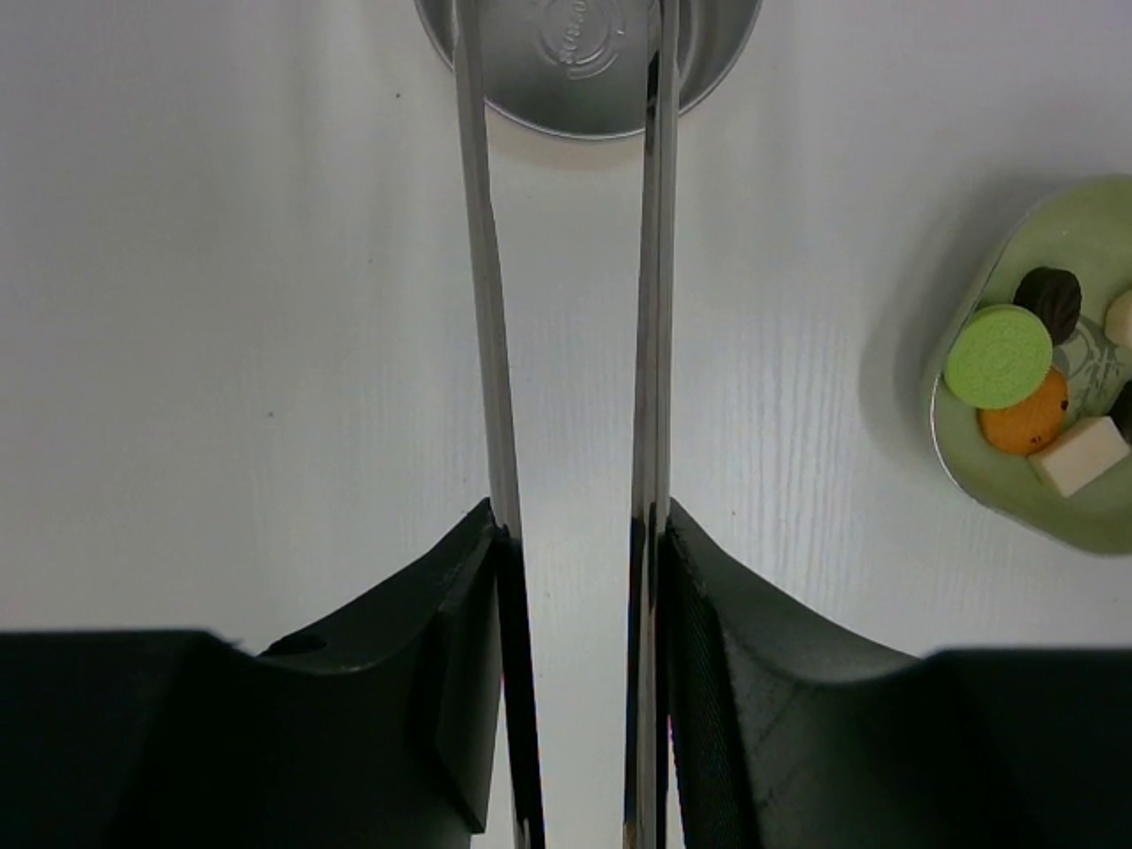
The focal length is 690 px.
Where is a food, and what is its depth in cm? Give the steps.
Position in the image: (1047, 292)
Opposite edges: (1029, 274), (1076, 323)
Size in pixels = sqrt((1076 - 1029)**2 + (323 - 274)**2) = 68 px
Physical size ~ 2.9 cm
Distance from the camera = focal length * physical size / size in pixels = 690 * 2.9 / 68 = 29.4 cm
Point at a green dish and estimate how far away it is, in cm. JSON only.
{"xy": [1079, 230], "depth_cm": 28.6}
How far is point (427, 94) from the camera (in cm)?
27.6
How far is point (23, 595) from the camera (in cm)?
29.8
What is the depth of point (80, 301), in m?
0.280
